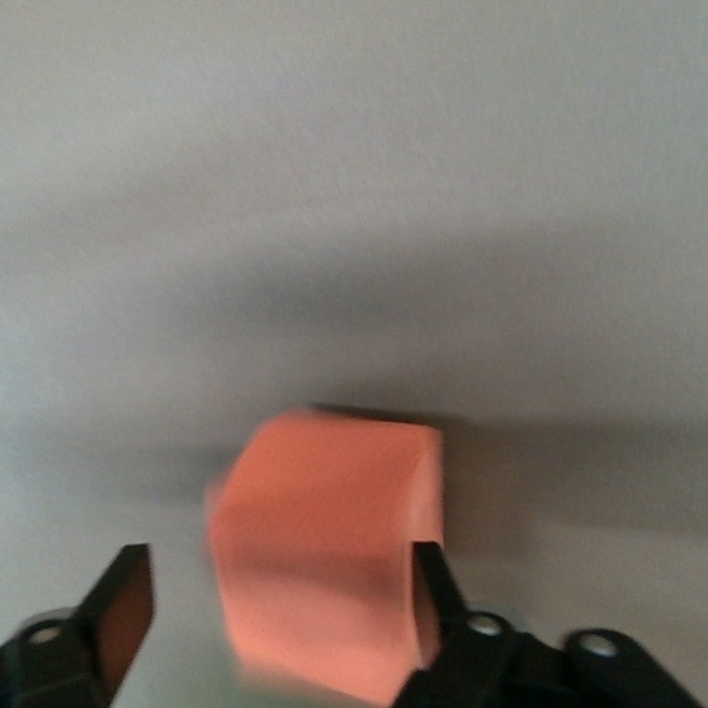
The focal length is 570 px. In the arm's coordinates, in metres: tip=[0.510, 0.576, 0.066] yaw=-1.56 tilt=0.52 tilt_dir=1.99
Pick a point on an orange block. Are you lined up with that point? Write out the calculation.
Orange block: at (323, 505)
Going straight down, the gripper lands at: (284, 561)
Gap right in the picture ≈ 0.007 m
Gap up in the picture ≈ 0.015 m
Picture right, in the arm's axes = (cos(yaw), sin(yaw)) = (cos(-1.56), sin(-1.56)) = (0.011, -1.000)
Picture up, in the arm's axes = (-sin(yaw), cos(yaw)) = (1.000, 0.011)
Move = gap right × picture right + gap up × picture up = 0.007 × (0.011, -1.000) + 0.015 × (1.000, 0.011) = (0.015, -0.007) m
Goal = tip + move = (0.510, 0.576) + (0.015, -0.007) = (0.525, 0.569) m
Distance to move = √(0.015² + (-0.007)²) = 0.017 m
Lined up (within 0.02 m)? 0.017 < 0.02, so yes
